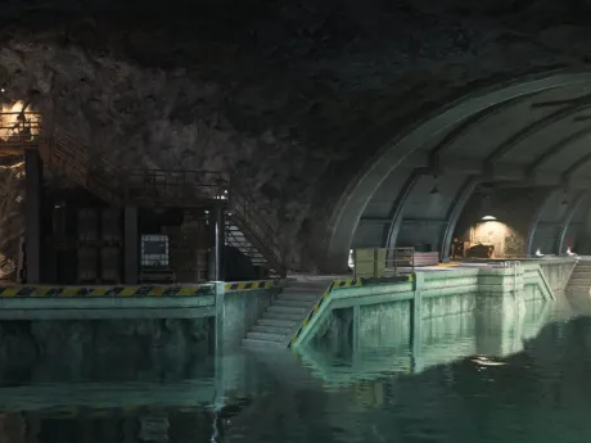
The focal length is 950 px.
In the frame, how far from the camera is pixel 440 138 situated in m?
41.6

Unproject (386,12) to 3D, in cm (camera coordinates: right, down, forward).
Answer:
(256, -608, 2880)

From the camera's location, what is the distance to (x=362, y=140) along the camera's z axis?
3765cm

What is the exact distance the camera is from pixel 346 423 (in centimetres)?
1748

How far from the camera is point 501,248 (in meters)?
55.0

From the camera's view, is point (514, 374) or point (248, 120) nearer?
point (514, 374)

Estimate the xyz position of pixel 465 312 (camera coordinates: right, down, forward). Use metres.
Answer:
(6.97, 3.83, 40.39)

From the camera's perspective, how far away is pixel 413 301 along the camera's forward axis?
35.2 metres

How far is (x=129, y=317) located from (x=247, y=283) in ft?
14.1

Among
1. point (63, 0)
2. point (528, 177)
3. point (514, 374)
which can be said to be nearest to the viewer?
point (514, 374)

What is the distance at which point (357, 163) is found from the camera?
3826cm

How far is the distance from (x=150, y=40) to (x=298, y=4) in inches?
217

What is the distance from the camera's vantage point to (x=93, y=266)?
29.3 metres

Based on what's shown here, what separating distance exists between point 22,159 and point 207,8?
837 cm

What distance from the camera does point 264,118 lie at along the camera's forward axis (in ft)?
115

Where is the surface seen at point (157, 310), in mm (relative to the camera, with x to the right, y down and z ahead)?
(-3793, 2428, 25714)

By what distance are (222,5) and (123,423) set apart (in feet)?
51.3

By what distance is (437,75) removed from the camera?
3364cm

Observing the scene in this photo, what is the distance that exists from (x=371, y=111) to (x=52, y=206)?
12844 mm

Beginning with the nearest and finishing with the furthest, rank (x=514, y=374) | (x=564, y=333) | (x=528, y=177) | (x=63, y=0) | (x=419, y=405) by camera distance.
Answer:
(x=419, y=405)
(x=514, y=374)
(x=63, y=0)
(x=564, y=333)
(x=528, y=177)

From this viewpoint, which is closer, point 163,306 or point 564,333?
point 163,306

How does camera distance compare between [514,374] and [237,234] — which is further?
[237,234]

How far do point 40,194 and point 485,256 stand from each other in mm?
31014
